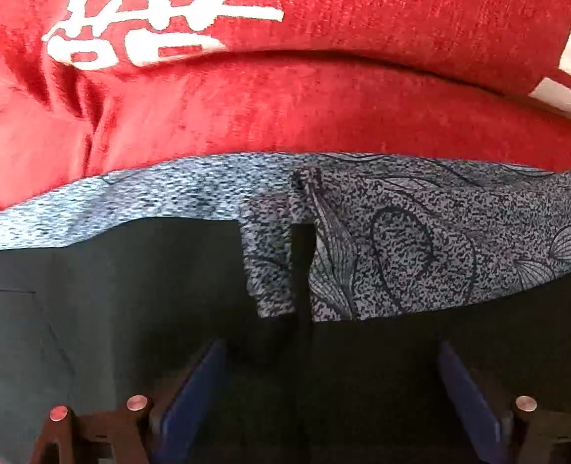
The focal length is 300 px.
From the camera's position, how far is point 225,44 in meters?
0.149

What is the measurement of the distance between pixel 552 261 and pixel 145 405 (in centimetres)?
17.6

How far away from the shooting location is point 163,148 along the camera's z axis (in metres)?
0.182

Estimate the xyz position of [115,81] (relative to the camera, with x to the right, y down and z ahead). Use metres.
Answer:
(-0.137, -0.119, 0.191)

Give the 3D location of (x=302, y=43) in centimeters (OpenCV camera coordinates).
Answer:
(0.6, -10.6, 14.8)

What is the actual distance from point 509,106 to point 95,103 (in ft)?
1.057

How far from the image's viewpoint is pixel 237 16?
0.134 m

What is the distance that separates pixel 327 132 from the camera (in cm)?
16.7

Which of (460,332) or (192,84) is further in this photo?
(192,84)

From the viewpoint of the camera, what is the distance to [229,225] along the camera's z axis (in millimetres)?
131

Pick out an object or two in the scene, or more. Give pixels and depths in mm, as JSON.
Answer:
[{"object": "grey speckled patterned waistband", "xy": [428, 236], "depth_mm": 109}, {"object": "red cloth", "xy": [328, 107], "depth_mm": 173}]

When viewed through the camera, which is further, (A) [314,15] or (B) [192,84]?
(B) [192,84]

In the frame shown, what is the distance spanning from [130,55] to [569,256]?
10.84 inches

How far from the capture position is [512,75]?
0.141 m

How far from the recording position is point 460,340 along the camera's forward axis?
0.330ft

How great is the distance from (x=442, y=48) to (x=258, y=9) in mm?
106

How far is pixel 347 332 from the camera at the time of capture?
0.360 feet
